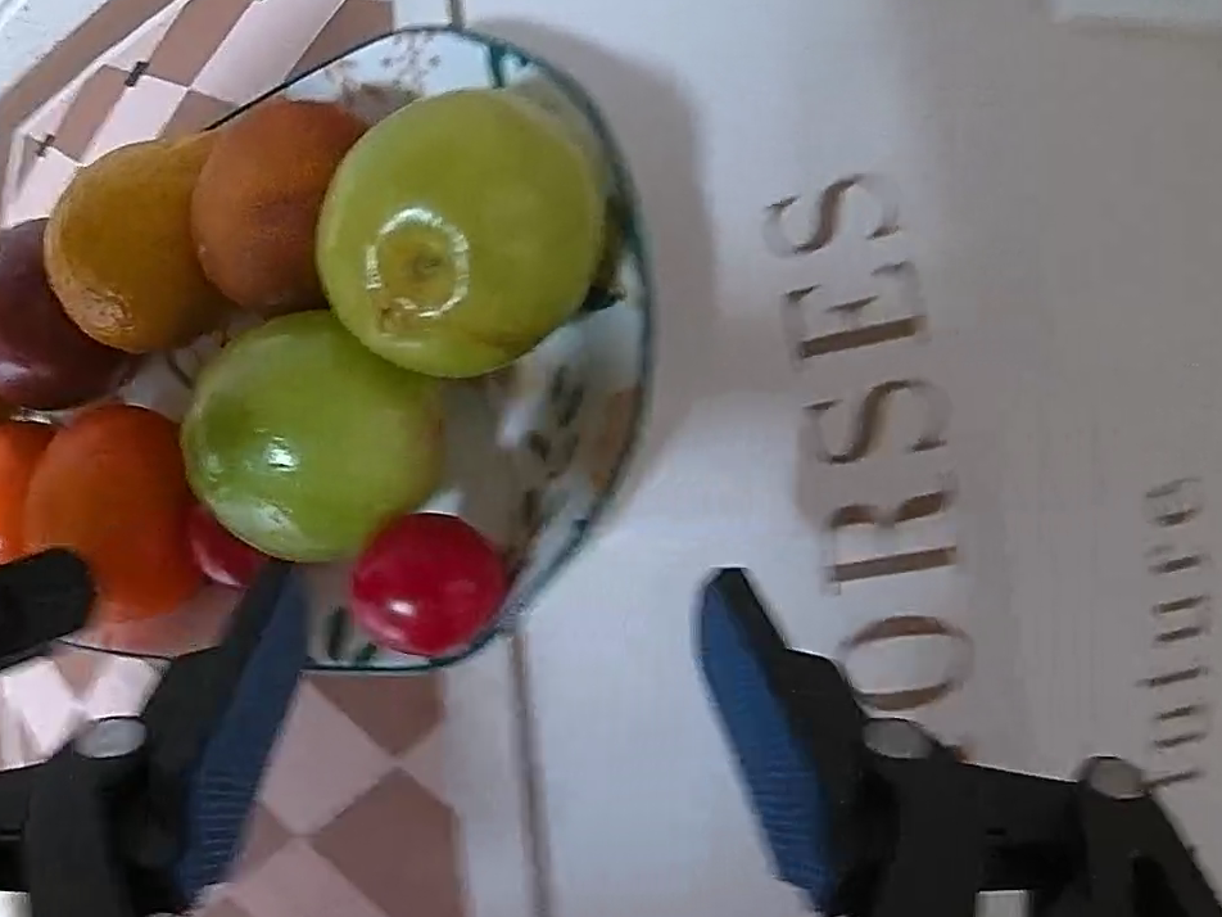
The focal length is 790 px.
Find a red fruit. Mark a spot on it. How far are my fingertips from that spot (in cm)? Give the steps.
Where the fingertips would meet: pixel (505, 595), depth ≈ 12.9 cm
Red fruit: pixel (429, 581), depth ≈ 14.3 cm
Forward = object depth - fingertip depth = 14.3 - 12.9 = 1.4 cm
Right of the fingertips ≈ -1.4 cm
Down from the fingertips ≈ 0.1 cm
Distance = sqrt(forward^2 + right^2 + down^2) = sqrt(1.4^2 + (-1.4)^2 + 0.1^2) = 2.0 cm
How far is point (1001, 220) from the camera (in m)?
0.137
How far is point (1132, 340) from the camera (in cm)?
12.1
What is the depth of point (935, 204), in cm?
14.5
